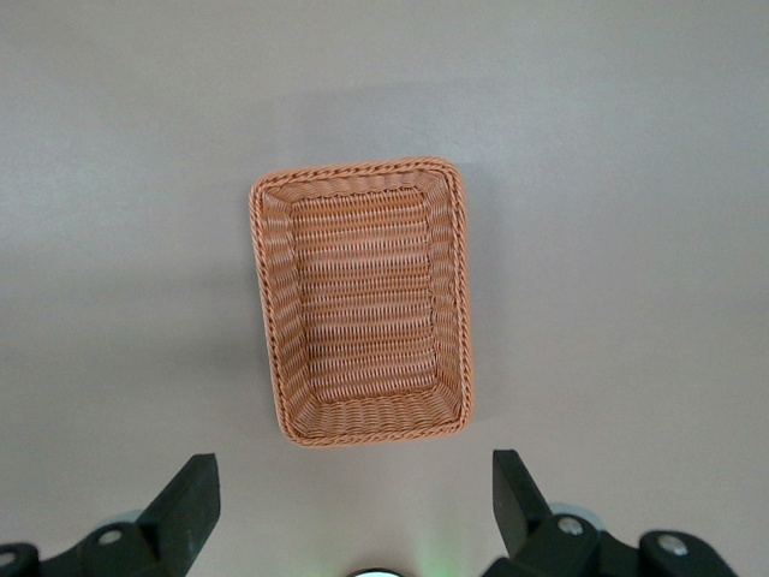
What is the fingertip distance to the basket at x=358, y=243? 44.4 cm away.
